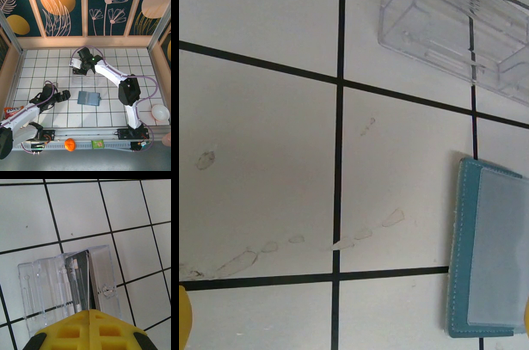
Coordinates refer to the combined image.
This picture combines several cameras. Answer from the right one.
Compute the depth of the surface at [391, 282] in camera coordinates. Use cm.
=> 18.0 cm
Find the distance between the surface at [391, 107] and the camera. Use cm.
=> 19.4 cm
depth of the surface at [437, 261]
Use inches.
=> 7.7 in
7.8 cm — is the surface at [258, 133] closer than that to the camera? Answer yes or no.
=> no
